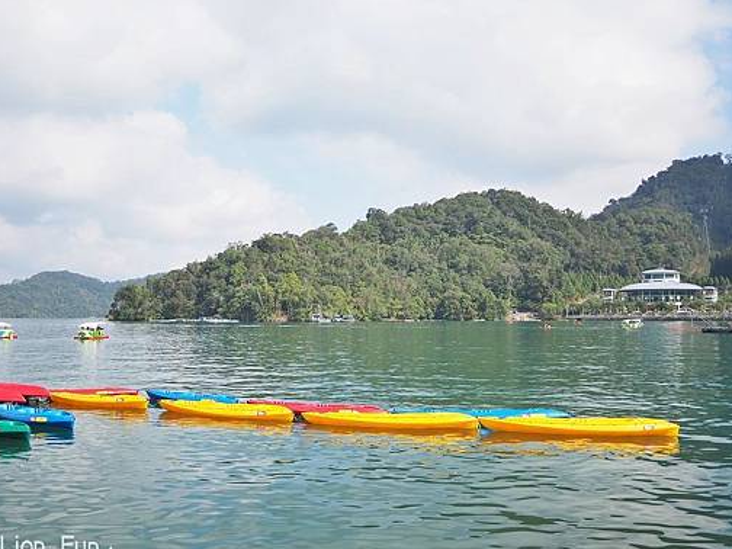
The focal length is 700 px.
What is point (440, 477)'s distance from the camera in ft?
75.9

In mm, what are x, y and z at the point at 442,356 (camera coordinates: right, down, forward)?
(8511, 9205, 77695)

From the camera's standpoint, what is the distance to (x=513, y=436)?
29409 mm

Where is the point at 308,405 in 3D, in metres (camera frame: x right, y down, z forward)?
(-2.86, 6.57, 34.63)

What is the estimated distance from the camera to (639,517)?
18.9 m

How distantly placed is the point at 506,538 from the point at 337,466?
847cm

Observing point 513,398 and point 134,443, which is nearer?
point 134,443

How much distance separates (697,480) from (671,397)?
22643 mm

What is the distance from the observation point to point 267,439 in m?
29.3

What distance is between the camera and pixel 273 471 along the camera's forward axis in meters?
23.8

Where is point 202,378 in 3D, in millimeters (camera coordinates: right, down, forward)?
(-12925, 8241, 54858)

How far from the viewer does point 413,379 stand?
54.2m

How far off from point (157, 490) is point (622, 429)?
746 inches

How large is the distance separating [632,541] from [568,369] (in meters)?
46.8

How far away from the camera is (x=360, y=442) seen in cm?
2870

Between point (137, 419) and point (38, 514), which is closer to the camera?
point (38, 514)

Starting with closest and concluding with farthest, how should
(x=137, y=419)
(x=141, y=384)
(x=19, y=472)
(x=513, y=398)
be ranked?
(x=19, y=472) < (x=137, y=419) < (x=513, y=398) < (x=141, y=384)

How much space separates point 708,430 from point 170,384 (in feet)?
116

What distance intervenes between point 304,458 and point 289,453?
0.93 meters

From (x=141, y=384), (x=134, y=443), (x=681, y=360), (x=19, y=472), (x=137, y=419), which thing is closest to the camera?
(x=19, y=472)

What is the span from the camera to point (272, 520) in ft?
61.0

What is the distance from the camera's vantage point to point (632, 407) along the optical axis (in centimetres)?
3978
